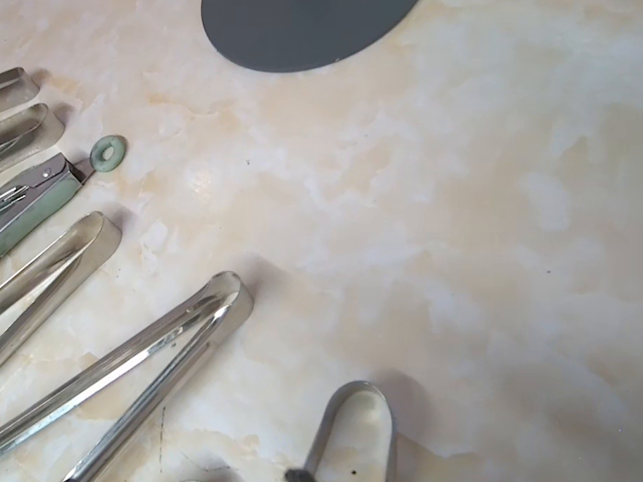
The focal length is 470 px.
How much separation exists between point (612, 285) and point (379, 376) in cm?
8.7

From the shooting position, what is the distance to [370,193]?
0.239 m

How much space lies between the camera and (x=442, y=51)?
0.862 feet

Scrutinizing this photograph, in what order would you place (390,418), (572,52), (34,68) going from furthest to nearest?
(34,68)
(572,52)
(390,418)

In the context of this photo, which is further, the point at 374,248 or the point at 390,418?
the point at 374,248

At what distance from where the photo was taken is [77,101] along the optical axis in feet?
0.983

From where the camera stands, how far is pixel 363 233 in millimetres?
231

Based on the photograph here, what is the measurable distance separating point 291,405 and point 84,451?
102 millimetres

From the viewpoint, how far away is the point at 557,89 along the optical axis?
245 millimetres

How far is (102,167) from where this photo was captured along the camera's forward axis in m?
0.271

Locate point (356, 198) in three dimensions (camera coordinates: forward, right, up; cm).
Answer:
(23.9, 1.4, 1.9)

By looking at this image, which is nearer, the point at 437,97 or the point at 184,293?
the point at 184,293

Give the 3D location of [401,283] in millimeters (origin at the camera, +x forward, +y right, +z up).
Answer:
(220, 31, -17)

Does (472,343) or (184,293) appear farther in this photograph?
(184,293)

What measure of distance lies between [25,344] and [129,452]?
9.0cm

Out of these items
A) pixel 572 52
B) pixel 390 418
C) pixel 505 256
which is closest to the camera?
pixel 390 418

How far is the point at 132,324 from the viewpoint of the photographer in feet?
0.754

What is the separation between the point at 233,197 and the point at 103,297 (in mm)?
88

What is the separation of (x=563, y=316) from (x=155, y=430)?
0.170 meters

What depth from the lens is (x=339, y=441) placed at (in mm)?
198

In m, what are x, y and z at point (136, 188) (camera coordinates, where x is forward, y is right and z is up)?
(0.262, -0.109, 0.029)

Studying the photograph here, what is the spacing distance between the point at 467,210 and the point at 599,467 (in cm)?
9.5

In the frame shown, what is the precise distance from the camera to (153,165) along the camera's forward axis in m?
0.267
